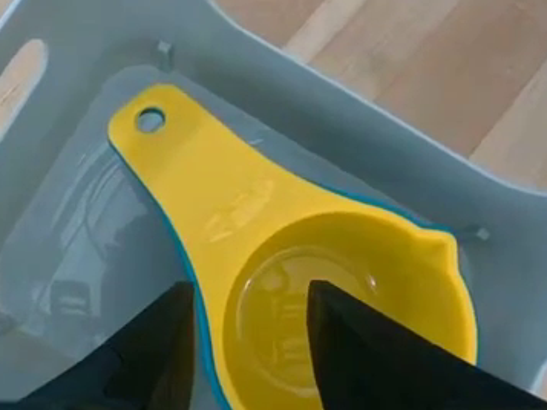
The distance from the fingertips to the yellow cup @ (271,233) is 4.3 centimetres.
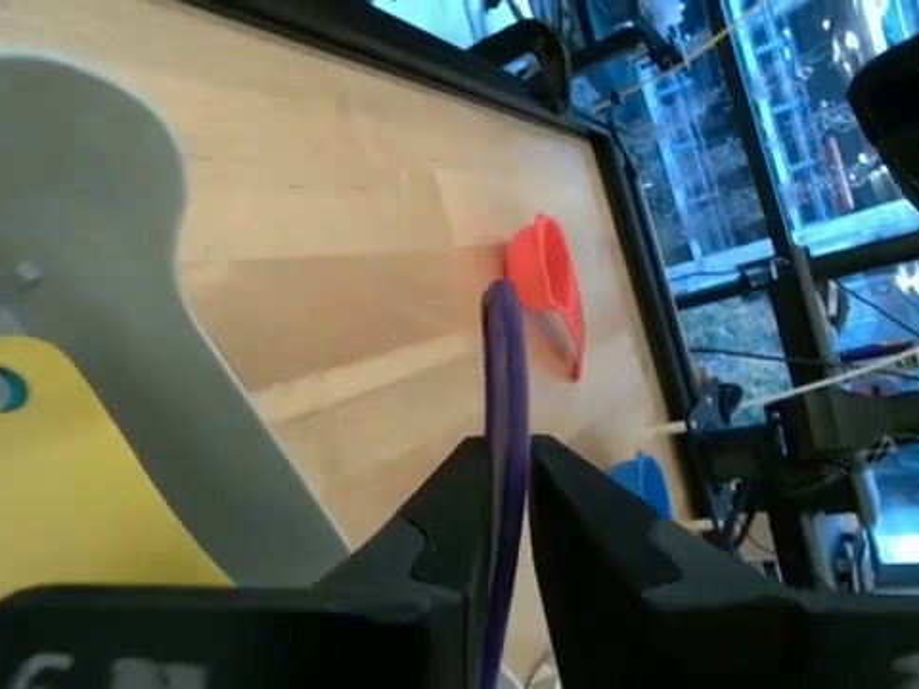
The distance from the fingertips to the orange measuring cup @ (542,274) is 28.1 centimetres.
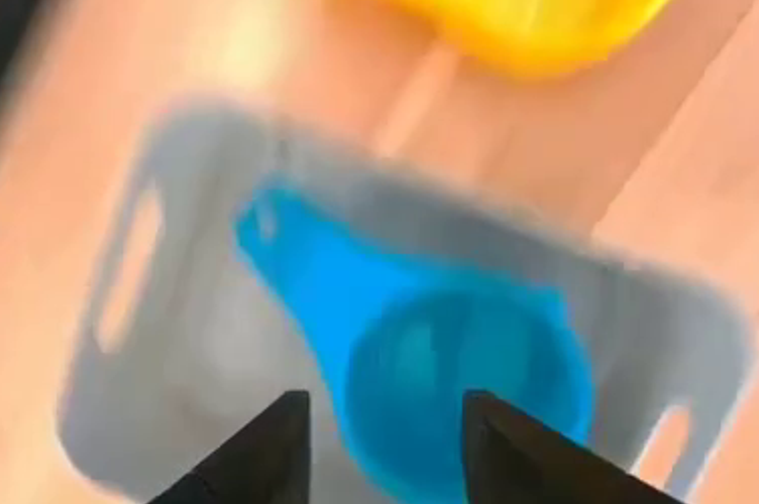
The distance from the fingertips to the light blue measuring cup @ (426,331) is 12.6 centimetres.
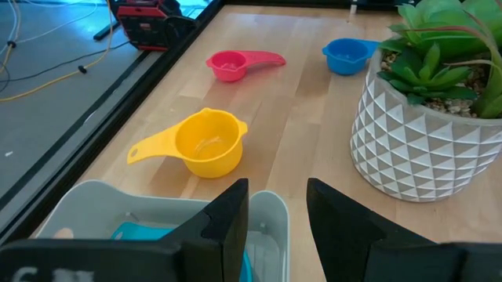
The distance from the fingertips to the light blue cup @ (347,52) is 38.3 centimetres.
